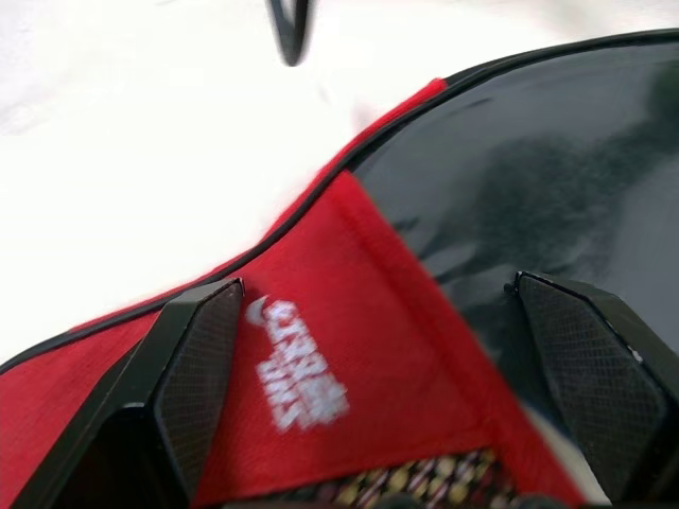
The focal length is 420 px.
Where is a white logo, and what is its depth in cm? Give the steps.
Location: (305, 395)
Edges: (272, 302), (316, 422)
Apparent size = √((316 − 272)² + (422 − 302)²) = 128 px
Physical size ≈ 3.0 cm
Depth = focal length × physical size / apparent size = 420 × 3.0 / 128 = 9.8 cm
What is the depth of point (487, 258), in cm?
10.8
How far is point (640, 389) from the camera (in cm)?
6.2
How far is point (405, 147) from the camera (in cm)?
12.6
